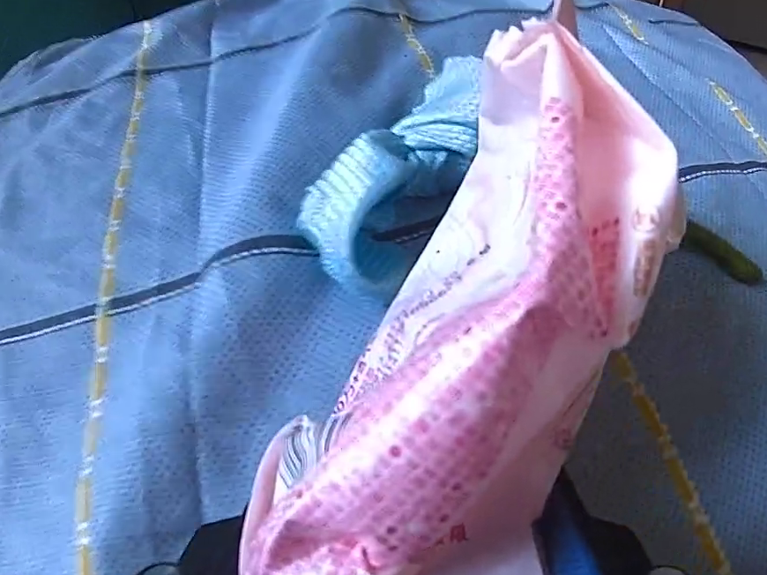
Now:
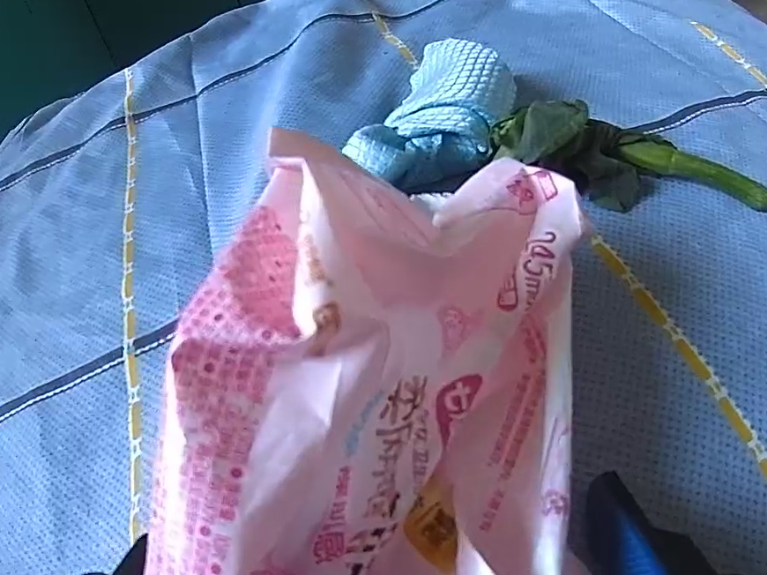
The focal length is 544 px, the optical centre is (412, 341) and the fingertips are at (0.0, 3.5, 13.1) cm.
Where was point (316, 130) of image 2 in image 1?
[322, 122]
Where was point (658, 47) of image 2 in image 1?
[671, 100]
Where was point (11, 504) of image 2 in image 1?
out of view
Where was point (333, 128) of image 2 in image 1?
[340, 124]
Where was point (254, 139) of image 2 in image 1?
[260, 119]
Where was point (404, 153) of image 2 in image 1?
[406, 163]
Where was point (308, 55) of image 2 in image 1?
[328, 43]
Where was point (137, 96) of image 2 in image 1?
[152, 52]
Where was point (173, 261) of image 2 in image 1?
[159, 226]
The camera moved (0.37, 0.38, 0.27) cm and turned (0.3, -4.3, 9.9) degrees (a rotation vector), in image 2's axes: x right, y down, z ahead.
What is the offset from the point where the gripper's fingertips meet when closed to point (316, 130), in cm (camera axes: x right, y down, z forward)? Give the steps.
In image 1: (322, 122)
Lens distortion: too large to triangulate
Depth ≈ 20.5 cm
Right of the camera ≈ -3.9 cm
Down from the camera ≈ -8.5 cm
Offset = (right, down, depth) - fingertips = (-3.9, -8.5, 20.5) - (0.0, 3.5, 13.1) = (-3.9, -12.0, 7.4) cm
Is that point where the fingertips would close? no
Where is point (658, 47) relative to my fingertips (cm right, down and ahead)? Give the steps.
In image 1: (671, 100)
Lens distortion: too large to triangulate
Depth ≈ 23.1 cm
Right of the camera ≈ 12.8 cm
Down from the camera ≈ -15.3 cm
Offset = (right, down, depth) - fingertips = (12.8, -15.3, 23.1) - (0.0, 3.5, 13.1) = (12.8, -18.8, 10.0) cm
Is that point where the fingertips would close? no
